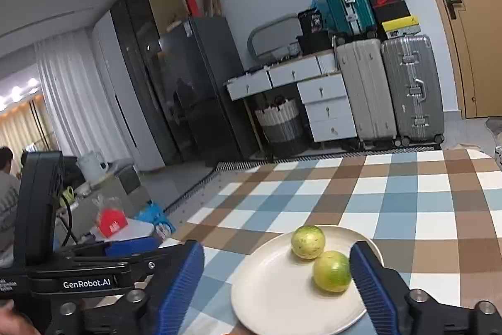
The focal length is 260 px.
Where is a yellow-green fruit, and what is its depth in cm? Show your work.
Location: (307, 243)
Edges: (291, 242), (325, 242)
Size in the image = 325 − 291 = 34 px
Physical size ≈ 4.7 cm
Depth = focal length × physical size ÷ size in the image = 260 × 4.7 ÷ 34 = 35.9 cm
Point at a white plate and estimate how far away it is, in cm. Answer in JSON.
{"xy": [277, 299], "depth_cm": 31.0}
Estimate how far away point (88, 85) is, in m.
2.634
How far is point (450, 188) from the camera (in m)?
0.393
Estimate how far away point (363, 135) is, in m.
1.771
